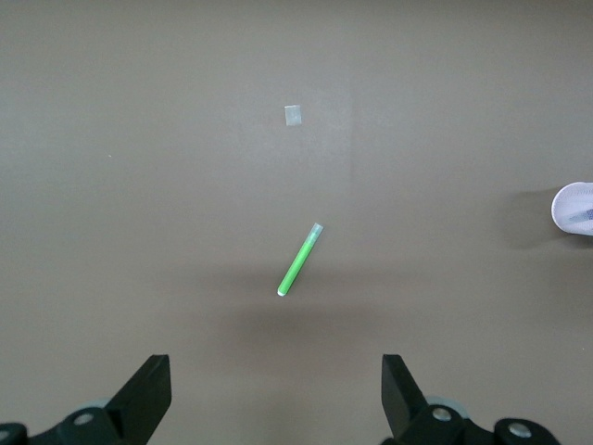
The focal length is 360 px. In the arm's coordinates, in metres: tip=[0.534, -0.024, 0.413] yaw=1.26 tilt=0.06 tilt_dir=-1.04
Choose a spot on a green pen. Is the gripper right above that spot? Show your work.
Green pen: at (293, 271)
Going straight down, the gripper lands at: (303, 230)
Error right in the image ≈ -0.017 m
Error up in the image ≈ -0.067 m
Image right, in the arm's axes = (cos(yaw), sin(yaw)) = (cos(1.26), sin(1.26)) = (0.306, 0.952)
Image up, in the arm's axes = (-sin(yaw), cos(yaw)) = (-0.952, 0.306)
Move = error right * image right + error up * image up = -0.017 * (0.306, 0.952) + (-0.067) * (-0.952, 0.306) = (0.059, -0.037) m
Goal = tip + move = (0.534, -0.024) + (0.059, -0.037) = (0.593, -0.061) m
Distance to move = sqrt(0.059^2 + (-0.037)^2) = 0.070 m
Lined up (within 0.02 m)? 0.070 >= 0.02, so no
